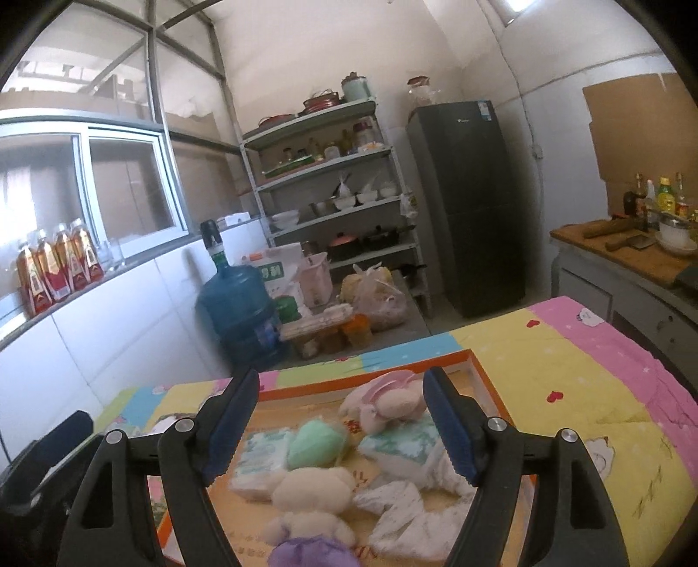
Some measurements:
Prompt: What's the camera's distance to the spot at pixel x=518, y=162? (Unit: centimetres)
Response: 145.2 centimetres

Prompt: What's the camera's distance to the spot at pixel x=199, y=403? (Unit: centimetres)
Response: 36.6 centimetres

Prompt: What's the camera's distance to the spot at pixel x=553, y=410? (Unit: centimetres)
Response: 17.8 centimetres

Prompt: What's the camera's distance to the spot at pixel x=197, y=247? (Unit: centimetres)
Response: 101.4 centimetres

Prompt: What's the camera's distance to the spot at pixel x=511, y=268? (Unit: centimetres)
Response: 163.3 centimetres

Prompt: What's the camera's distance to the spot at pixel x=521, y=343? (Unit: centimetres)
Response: 28.5 centimetres

